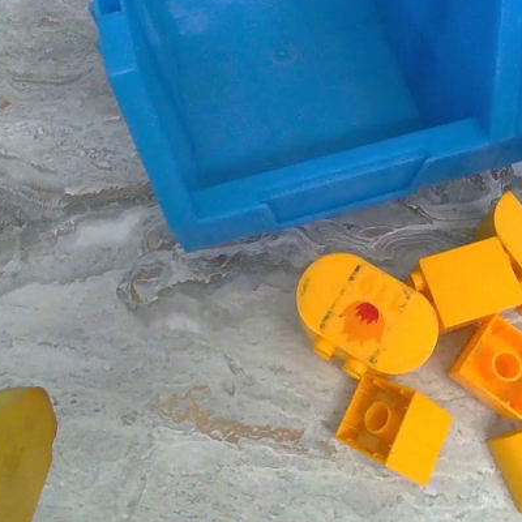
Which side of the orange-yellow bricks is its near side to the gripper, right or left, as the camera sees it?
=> left
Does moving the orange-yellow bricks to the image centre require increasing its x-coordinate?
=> no
